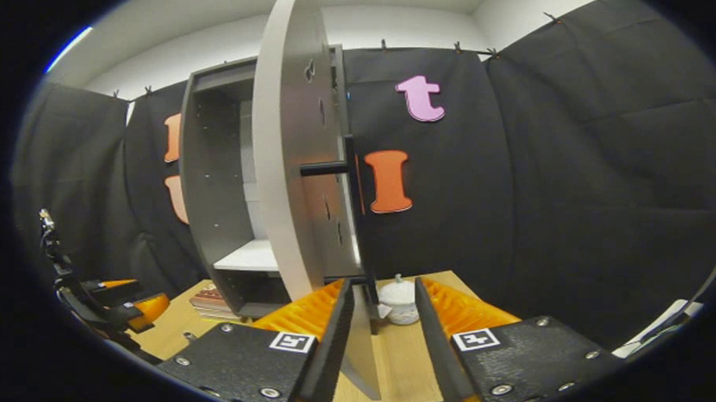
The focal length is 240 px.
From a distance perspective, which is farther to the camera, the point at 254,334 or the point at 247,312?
the point at 247,312

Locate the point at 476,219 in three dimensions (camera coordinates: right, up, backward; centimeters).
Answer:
(52.5, -9.5, -96.1)

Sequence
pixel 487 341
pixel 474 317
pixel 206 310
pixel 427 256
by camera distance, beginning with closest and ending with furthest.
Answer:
pixel 487 341, pixel 474 317, pixel 206 310, pixel 427 256

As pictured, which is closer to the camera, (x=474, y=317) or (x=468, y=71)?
(x=474, y=317)

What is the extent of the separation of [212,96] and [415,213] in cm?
92.2

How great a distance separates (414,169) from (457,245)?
433 mm

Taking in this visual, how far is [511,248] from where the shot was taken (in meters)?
0.97

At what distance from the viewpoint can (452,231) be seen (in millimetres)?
977

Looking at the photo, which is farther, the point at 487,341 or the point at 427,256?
the point at 427,256

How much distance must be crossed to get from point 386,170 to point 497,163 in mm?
512

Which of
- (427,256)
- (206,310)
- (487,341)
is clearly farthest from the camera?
(427,256)

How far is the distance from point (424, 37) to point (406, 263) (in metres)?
1.35

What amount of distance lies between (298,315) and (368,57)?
1.14 meters

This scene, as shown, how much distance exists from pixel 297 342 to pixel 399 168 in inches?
36.27

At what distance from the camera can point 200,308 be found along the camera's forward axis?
656mm

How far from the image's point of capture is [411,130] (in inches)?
36.37

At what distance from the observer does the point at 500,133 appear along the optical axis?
2.930 ft

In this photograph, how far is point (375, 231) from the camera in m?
1.01

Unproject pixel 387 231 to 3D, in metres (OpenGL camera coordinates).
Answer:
(0.124, -0.146, -1.001)

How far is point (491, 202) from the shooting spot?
945 mm

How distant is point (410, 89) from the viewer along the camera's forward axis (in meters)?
0.90

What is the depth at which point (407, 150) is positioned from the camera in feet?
3.08

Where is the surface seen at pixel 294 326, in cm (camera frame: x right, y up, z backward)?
(-3.0, -6.4, -8.9)
